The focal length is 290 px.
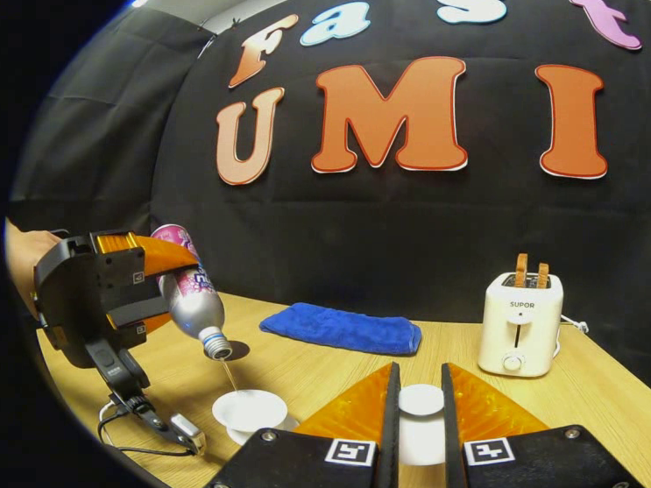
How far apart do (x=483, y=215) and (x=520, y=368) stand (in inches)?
14.32

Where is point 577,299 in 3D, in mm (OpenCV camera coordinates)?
(541, 148, 421)

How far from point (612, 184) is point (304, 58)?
3.091 ft

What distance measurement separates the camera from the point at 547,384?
0.275 meters

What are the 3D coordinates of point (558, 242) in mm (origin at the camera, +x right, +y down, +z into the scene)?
(473, -4, 432)

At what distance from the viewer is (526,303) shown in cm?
30.6

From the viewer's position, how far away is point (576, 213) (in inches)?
15.55

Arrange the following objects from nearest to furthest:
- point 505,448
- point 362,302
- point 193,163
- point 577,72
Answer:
point 505,448
point 577,72
point 362,302
point 193,163

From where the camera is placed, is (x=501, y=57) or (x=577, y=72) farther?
(x=501, y=57)

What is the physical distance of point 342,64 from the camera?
0.645 m

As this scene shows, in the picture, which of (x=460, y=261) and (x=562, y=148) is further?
(x=460, y=261)

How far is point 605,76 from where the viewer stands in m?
0.263

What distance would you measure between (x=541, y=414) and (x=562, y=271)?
38.3 centimetres

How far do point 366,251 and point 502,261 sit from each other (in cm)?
32.3

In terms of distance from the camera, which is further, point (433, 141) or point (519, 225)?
point (433, 141)

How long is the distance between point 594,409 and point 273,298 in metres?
0.855

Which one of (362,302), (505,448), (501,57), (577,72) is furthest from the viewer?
(362,302)

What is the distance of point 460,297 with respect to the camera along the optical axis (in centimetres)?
58.5

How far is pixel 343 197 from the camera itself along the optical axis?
2.269ft

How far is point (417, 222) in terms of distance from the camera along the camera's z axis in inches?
23.72

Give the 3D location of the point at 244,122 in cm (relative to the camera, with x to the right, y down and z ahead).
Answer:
(-31.6, -46.0, 86.7)

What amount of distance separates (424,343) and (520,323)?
268mm

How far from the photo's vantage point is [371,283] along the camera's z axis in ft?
2.269
